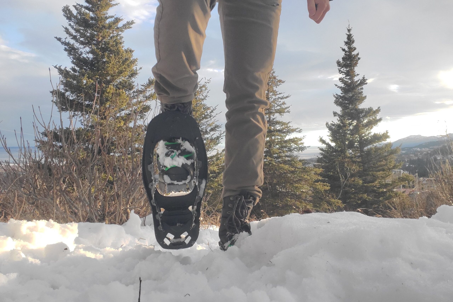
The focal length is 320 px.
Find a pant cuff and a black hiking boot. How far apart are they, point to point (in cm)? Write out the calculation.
Pant cuff: pixel (175, 99), depth ≈ 132.4 cm
Black hiking boot: pixel (234, 218), depth ≈ 136.8 cm
Offset in the image plane ≈ 55.7 cm
Depth offset = 136.8 − 132.4 = 4.4 cm
Total distance = √(offset in the image plane² + depth offset²) = √(55.7² + 4.4²) = 55.9 cm
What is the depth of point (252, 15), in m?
1.396
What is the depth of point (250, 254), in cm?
120.7
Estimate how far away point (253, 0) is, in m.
1.393
